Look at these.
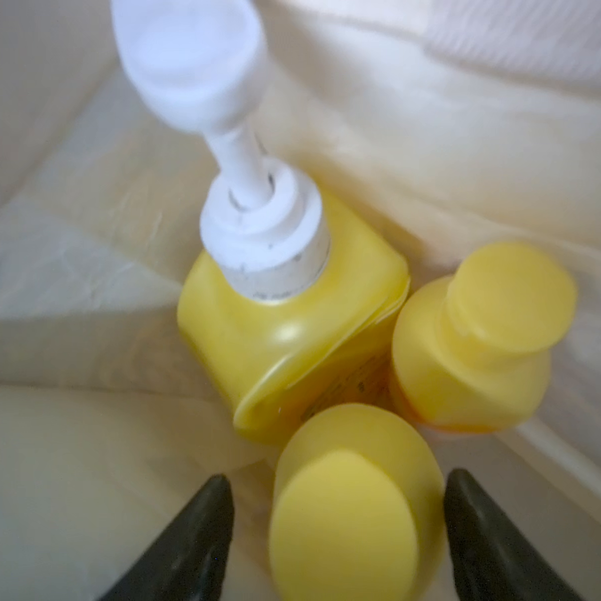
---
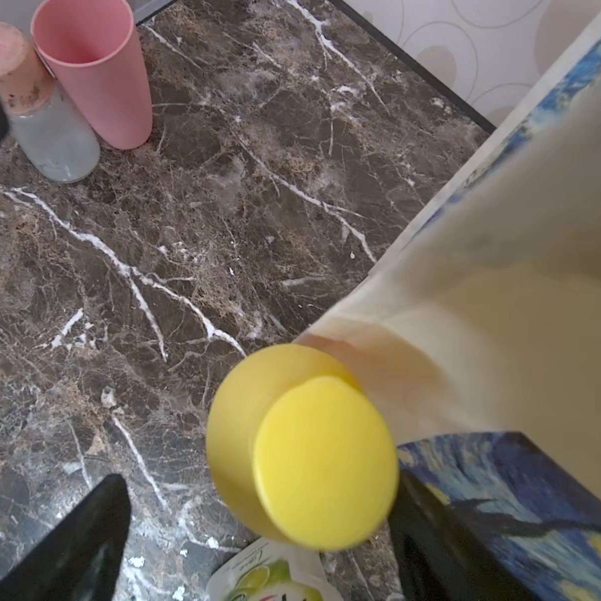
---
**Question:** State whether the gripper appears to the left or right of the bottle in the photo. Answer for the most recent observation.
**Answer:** Right.

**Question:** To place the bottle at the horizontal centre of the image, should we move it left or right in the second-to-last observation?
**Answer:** Left.

